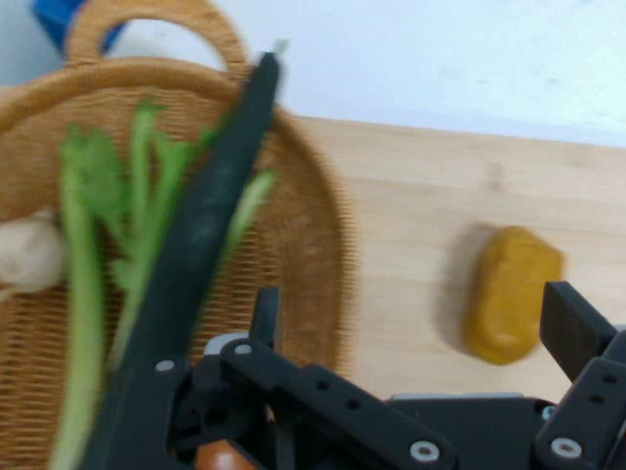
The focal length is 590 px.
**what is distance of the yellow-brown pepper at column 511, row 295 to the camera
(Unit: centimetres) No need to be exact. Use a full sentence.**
The photo places the yellow-brown pepper at column 511, row 295 at a depth of 37 centimetres.

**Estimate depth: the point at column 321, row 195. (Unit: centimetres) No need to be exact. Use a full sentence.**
Seen from the camera, the point at column 321, row 195 lies at a depth of 37 centimetres.

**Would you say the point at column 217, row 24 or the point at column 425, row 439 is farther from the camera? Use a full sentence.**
Of the point at column 217, row 24 and the point at column 425, row 439, the one sitting further away is the point at column 217, row 24.

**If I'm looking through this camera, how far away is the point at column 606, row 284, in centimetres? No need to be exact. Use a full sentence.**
By my estimate, the point at column 606, row 284 is 43 centimetres from the camera.

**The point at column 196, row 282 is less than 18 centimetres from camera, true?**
nope

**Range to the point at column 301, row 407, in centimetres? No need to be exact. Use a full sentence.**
The point at column 301, row 407 appears at a camera distance of 11 centimetres.

